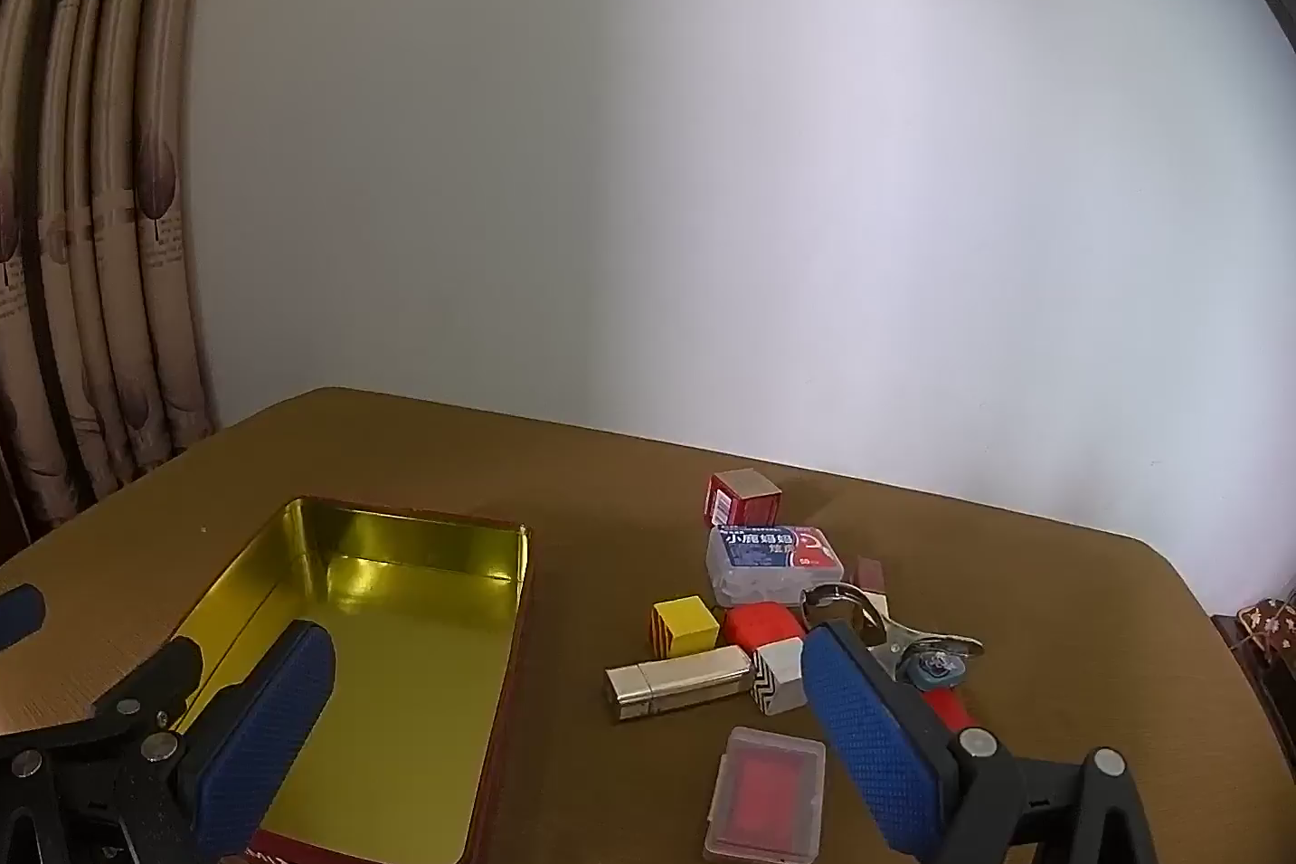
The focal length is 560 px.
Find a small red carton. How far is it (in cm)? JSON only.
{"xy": [741, 496], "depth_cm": 40.8}
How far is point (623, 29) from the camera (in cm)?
42.9
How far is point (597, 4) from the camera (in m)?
0.423
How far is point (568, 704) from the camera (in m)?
0.286
